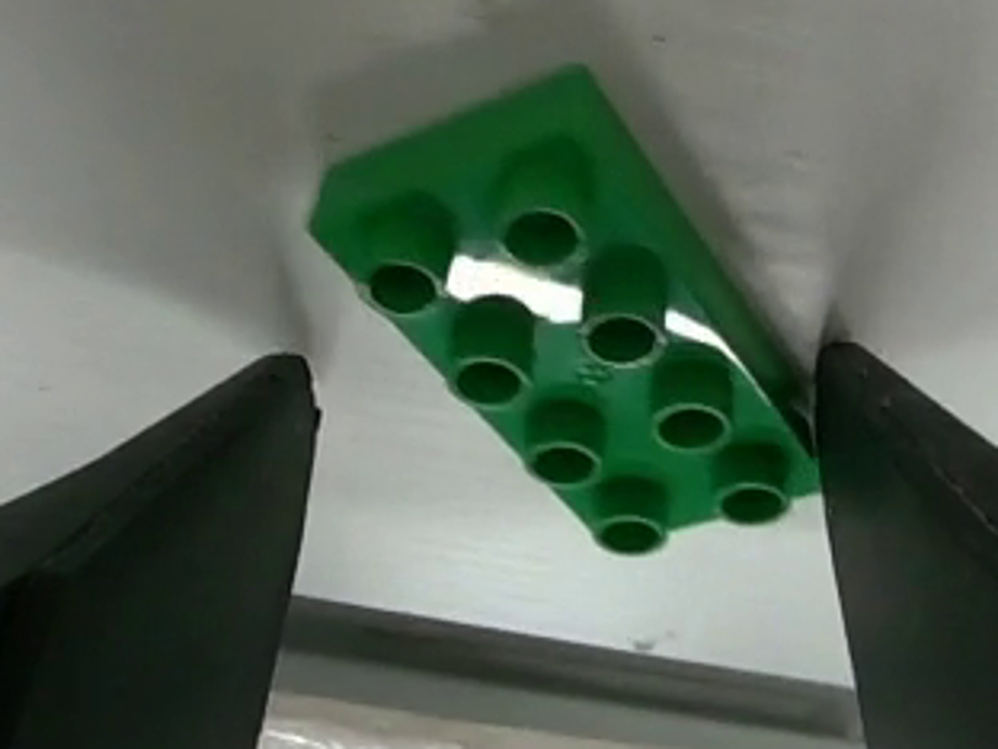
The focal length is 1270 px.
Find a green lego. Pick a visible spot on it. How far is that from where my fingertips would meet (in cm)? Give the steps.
Where the fingertips would meet: at (563, 374), depth ~ 14.9 cm
Green lego: at (513, 232), depth ~ 12.6 cm
Ahead = object depth - fingertip depth = 12.6 - 14.9 = -2.3 cm
Right of the fingertips ~ -0.4 cm
Down from the fingertips ~ -1.7 cm
Straight-line distance = sqrt(ahead**2 + right**2 + down**2) = sqrt((-2.3)**2 + (-0.4)**2 + (-1.7)**2) = 2.9 cm
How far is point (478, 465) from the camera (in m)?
0.171
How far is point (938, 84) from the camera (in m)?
0.124
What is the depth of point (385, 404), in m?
0.163
